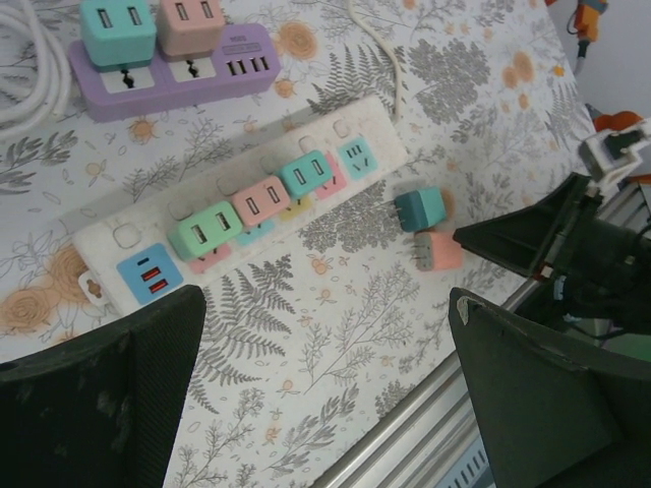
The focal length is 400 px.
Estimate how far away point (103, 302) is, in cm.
28.7
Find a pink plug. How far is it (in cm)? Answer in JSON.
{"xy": [261, 200], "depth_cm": 28.0}
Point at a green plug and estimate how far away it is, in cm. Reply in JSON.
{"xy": [203, 232], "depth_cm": 25.8}
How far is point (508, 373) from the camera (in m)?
0.100
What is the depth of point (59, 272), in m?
0.282
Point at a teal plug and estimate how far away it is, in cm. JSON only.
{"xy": [305, 173], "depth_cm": 29.7}
